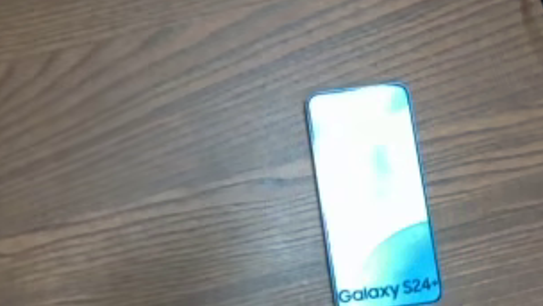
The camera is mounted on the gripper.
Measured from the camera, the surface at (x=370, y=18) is 440 millimetres away.
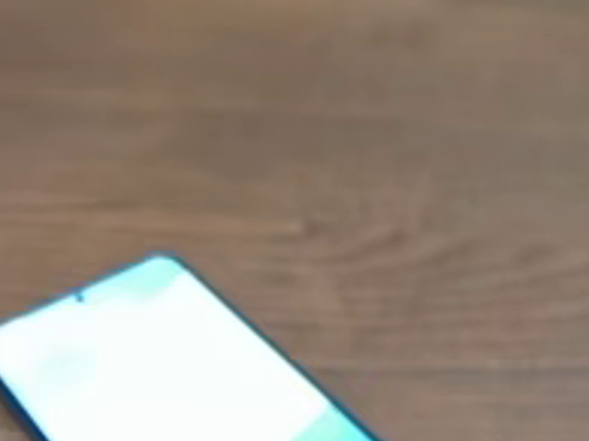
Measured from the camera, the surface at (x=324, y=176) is 438 millimetres away.
